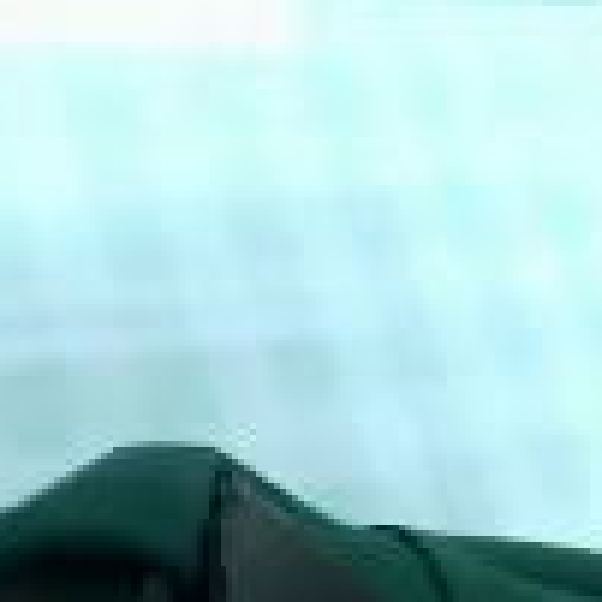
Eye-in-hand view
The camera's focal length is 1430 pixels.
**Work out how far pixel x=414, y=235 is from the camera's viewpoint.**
The depth is 77.1 centimetres.

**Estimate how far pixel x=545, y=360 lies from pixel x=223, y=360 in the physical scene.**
Looks like 21.0 centimetres.

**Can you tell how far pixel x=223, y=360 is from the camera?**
Close to 66.8 centimetres.

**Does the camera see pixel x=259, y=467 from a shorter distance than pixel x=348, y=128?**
yep

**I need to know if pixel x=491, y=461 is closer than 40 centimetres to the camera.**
nope

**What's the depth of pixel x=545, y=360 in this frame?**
Looks like 79.2 centimetres.

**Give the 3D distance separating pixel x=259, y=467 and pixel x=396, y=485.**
It's about 8.0 centimetres.

